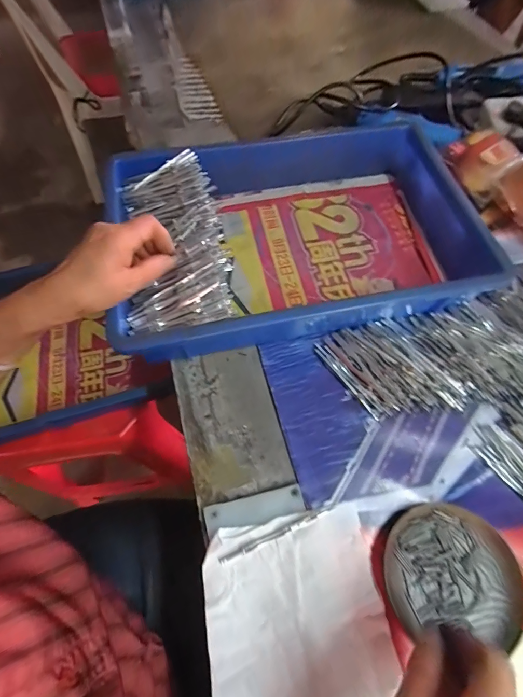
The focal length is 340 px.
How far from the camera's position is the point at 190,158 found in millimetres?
448

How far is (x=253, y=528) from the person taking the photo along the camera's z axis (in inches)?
12.46

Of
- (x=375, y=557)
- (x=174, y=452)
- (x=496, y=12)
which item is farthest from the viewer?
(x=496, y=12)

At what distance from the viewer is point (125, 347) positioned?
324mm

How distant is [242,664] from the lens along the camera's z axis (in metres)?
0.274

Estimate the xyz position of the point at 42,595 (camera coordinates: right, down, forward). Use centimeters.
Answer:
(-16.4, 18.4, 25.7)

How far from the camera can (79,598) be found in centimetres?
28.4

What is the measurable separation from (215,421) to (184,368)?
72mm

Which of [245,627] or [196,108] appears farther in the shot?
[196,108]

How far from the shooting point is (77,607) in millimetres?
277

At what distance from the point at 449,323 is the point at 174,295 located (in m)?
0.318

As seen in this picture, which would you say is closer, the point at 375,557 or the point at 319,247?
the point at 375,557

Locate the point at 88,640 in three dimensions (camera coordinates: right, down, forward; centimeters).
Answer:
(-13.6, 23.0, 27.1)

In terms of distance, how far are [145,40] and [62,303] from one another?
2.678 feet

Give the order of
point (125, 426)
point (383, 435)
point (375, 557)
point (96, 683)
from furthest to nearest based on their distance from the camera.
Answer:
1. point (125, 426)
2. point (383, 435)
3. point (375, 557)
4. point (96, 683)

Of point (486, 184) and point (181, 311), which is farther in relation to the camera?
point (486, 184)

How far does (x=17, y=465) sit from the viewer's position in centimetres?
55.8

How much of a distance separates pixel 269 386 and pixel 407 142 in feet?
1.350

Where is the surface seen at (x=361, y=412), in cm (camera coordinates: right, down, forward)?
(11.0, 7.0, 37.4)

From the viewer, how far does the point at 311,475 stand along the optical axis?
0.346 meters

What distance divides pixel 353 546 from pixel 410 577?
0.053 m

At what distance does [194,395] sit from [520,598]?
352 mm

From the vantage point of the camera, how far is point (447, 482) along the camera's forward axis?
1.135 feet
